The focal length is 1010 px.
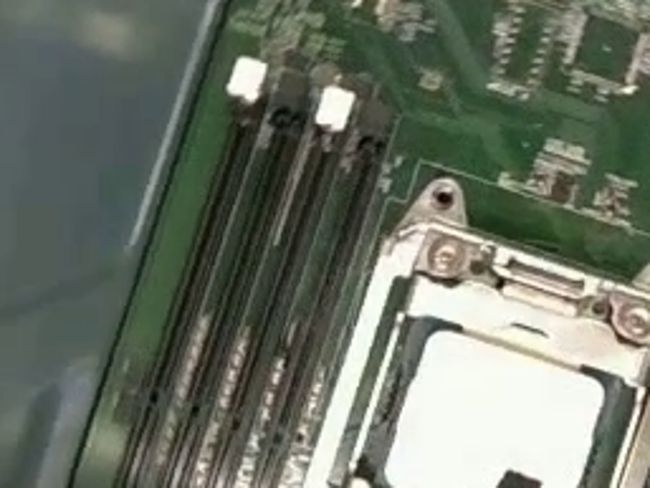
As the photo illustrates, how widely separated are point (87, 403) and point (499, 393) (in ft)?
0.323

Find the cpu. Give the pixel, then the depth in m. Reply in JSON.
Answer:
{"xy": [486, 413], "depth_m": 0.233}

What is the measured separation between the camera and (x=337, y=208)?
0.786ft

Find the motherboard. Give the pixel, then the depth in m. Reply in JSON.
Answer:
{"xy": [625, 49], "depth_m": 0.230}

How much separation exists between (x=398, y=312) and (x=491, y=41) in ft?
0.222

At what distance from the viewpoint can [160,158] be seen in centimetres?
23.6

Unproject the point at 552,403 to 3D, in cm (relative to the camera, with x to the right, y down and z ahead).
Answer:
(5.3, 3.6, 23.1)

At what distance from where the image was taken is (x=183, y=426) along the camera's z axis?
0.246 meters

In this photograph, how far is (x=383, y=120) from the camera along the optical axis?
222 mm

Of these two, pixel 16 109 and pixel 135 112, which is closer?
pixel 16 109

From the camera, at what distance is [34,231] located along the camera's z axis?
0.177 m

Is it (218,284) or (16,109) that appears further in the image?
(218,284)

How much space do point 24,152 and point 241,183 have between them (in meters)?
0.084

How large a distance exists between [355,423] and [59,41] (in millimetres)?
121

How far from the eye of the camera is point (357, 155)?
232 mm

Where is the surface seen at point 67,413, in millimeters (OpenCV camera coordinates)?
(-59, 38, 243)

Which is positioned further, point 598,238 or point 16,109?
point 598,238

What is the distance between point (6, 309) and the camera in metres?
0.178

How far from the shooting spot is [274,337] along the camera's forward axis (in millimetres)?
243
